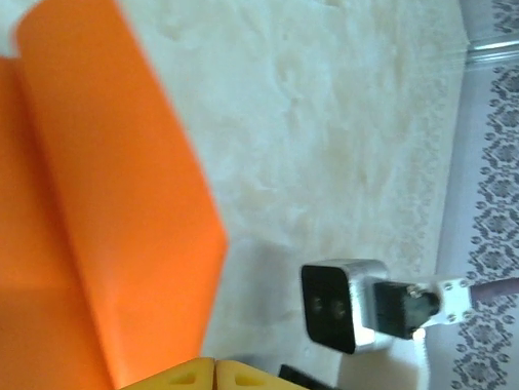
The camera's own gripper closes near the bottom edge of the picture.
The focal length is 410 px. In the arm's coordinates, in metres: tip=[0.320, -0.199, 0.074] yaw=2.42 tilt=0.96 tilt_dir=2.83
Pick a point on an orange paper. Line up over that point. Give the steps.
Orange paper: pixel (58, 243)
Where the gripper would land: (65, 323)
Error right in the picture ~ -0.001 m
Error up in the picture ~ 0.027 m
Picture right, in the arm's axes = (cos(yaw), sin(yaw)) = (cos(2.42), sin(2.42)) = (-0.751, 0.661)
Picture up, in the arm's axes = (-sin(yaw), cos(yaw)) = (-0.661, -0.751)
Move = error right * picture right + error up * picture up = -0.001 * (-0.751, 0.661) + 0.027 * (-0.661, -0.751) = (-0.017, -0.021) m
New position = tip + move = (0.320, -0.199) + (-0.017, -0.021) = (0.303, -0.220) m
Length of the move = sqrt((-0.017)**2 + (-0.021)**2) = 0.027 m
Already lined up (within 0.02 m)? 0.027 >= 0.02, so no
